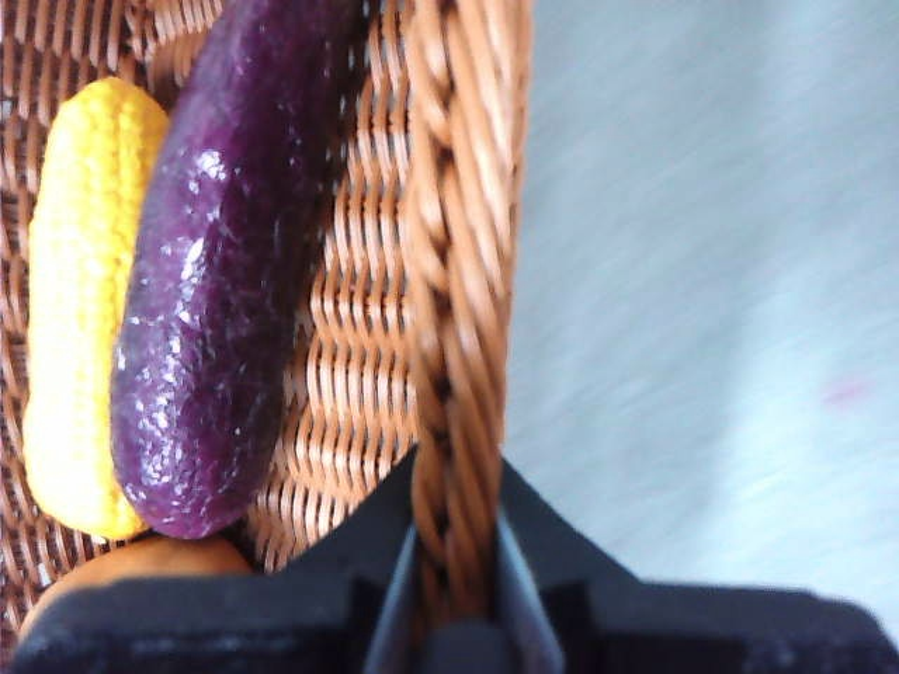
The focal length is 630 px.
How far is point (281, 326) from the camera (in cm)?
17.6
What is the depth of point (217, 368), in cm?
16.6
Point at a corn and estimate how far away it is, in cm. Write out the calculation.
Pixel: (76, 309)
Endpoints: (79, 531), (103, 79)
Size in pixels = sqrt((103 - 79)^2 + (531 - 79)^2) = 453 px
Physical size: about 14.0 cm
Distance from the camera = focal length * physical size / size in pixels = 630 * 14.0 / 453 = 19.5 cm
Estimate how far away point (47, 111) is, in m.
0.216
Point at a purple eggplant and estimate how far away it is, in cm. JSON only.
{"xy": [225, 266], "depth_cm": 15.9}
